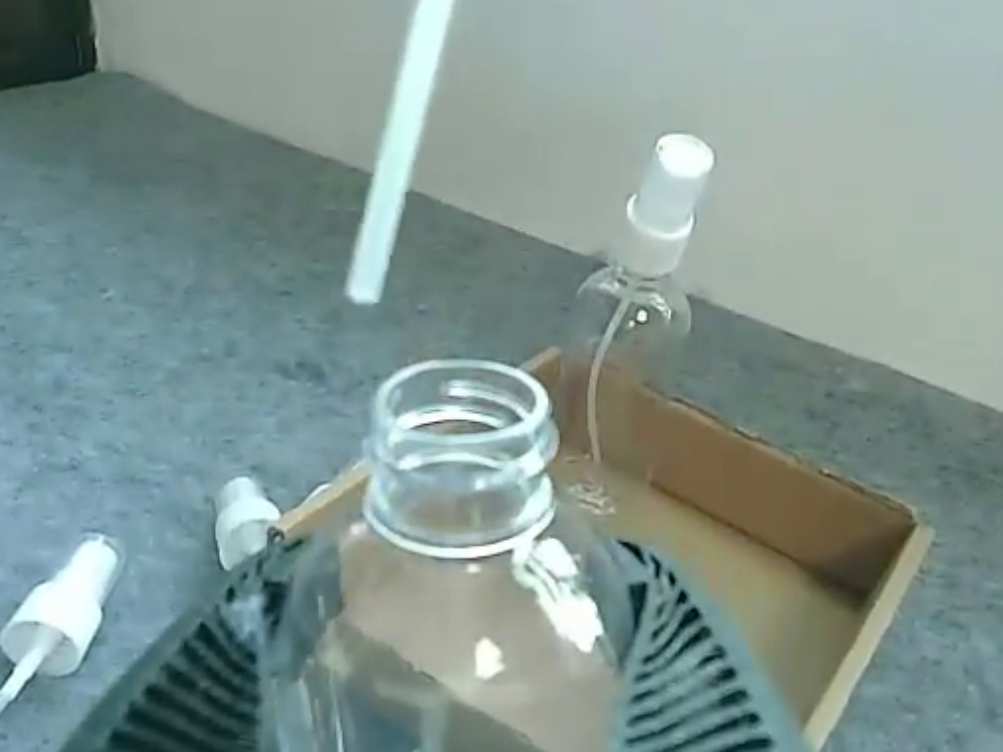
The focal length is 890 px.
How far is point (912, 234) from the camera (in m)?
0.425
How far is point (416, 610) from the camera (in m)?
0.095
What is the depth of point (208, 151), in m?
0.601
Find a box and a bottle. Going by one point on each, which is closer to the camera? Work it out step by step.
Box: at (810, 559), depth ≈ 32.5 cm
Bottle: at (444, 650), depth ≈ 9.5 cm
Depths: 9.5 < 32.5
Closer: bottle
